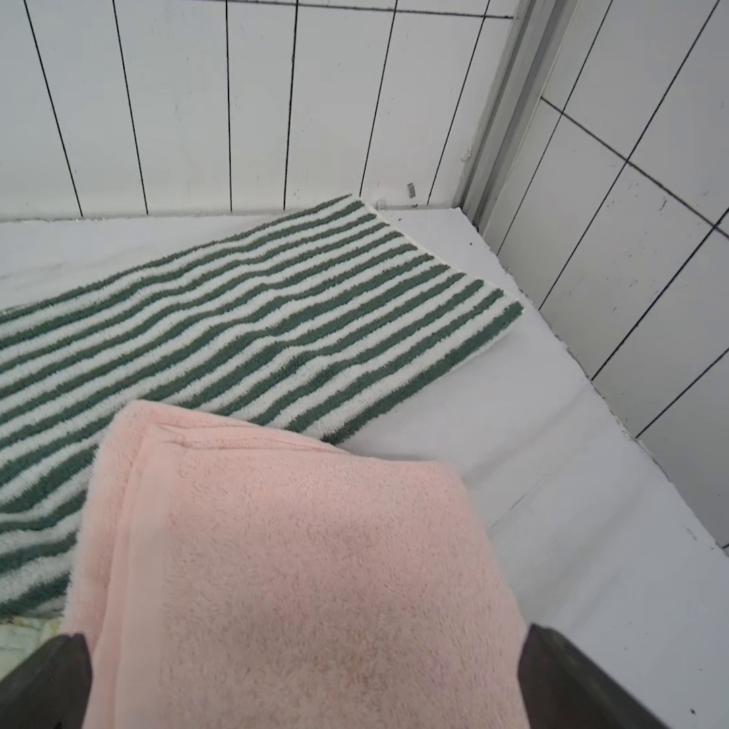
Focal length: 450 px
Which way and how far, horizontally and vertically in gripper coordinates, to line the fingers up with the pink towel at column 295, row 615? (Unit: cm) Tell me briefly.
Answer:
Go 0.6 centimetres left and 5.5 centimetres down.
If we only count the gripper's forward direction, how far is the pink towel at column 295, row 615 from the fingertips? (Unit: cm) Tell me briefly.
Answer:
Around 5.6 centimetres to go.
